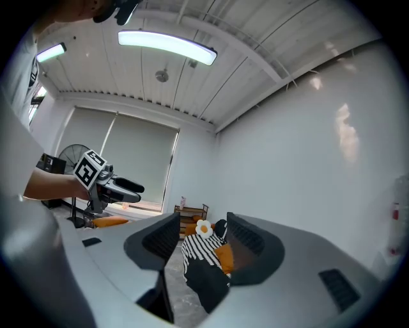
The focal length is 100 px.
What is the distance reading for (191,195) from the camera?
2.170 metres

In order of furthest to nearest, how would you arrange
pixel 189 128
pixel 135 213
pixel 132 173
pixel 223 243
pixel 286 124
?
pixel 189 128
pixel 132 173
pixel 135 213
pixel 223 243
pixel 286 124

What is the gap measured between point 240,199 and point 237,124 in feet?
5.145

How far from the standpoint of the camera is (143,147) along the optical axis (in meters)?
2.027

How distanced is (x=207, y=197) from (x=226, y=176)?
78.2 centimetres

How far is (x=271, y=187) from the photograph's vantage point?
3.393 feet

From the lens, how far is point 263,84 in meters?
1.128

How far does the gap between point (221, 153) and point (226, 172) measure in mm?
575

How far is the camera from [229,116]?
6.689 ft

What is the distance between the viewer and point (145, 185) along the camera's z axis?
1.954m

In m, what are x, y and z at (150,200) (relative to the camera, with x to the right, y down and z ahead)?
(-1.228, 0.772, 1.959)

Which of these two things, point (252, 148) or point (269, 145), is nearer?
point (269, 145)

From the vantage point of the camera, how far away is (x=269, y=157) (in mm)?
1163

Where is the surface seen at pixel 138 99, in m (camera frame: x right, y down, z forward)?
(-1.590, -1.604, 1.801)

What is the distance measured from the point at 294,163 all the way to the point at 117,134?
10.770ft

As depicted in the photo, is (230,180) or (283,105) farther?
(230,180)

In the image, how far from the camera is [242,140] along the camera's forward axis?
1.739 metres
